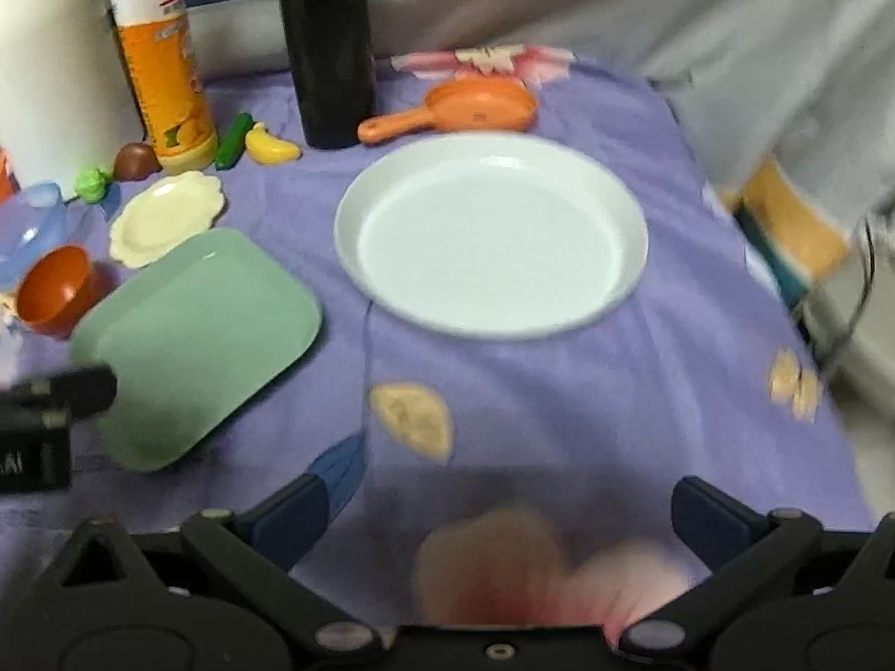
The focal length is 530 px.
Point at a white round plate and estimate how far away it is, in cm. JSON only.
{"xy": [493, 238], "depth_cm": 29.5}
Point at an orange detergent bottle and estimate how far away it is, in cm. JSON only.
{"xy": [157, 37], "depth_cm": 25.9}
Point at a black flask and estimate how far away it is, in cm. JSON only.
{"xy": [325, 8], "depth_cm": 28.3}
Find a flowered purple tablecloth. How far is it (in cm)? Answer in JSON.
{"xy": [679, 381], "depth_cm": 24.0}
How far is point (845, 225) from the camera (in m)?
0.357
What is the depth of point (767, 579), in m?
0.064
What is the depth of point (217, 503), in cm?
20.2
